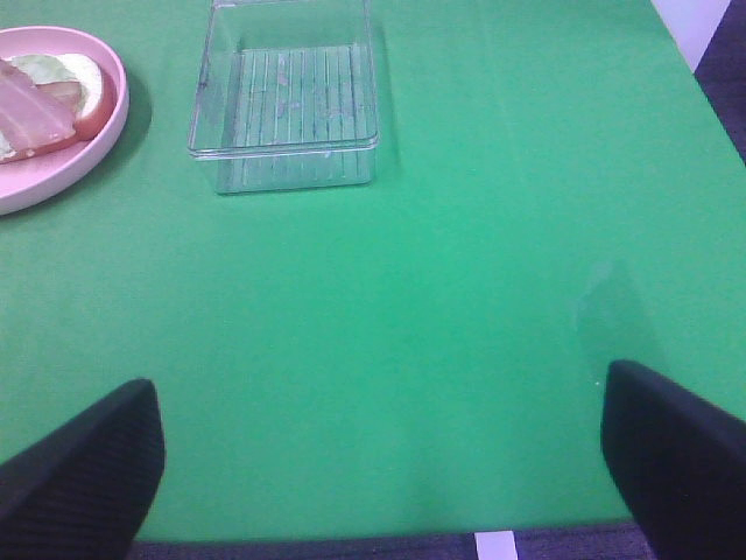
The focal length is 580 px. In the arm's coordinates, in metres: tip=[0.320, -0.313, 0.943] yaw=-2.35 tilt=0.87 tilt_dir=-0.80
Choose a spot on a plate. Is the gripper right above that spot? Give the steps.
Plate: pixel (32, 180)
Going straight down, the gripper lands at: (356, 518)
Error right in the picture ≈ -0.242 m
Error up in the picture ≈ 0.235 m
Picture right, in the arm's axes = (cos(yaw), sin(yaw)) = (cos(-2.35), sin(-2.35)) = (-0.703, -0.711)
Picture up, in the arm's axes = (-sin(yaw), cos(yaw)) = (0.711, -0.703)
Move = error right × picture right + error up × picture up = -0.242 × (-0.703, -0.711) + 0.235 × (0.711, -0.703) = (0.337, 0.007) m
Goal = tip + move = (0.320, -0.313) + (0.337, 0.007) = (0.657, -0.306) m
Length of the move = √(0.337² + 0.007²) = 0.337 m
Lined up (within 0.02 m)? 0.337 ≥ 0.02, so no
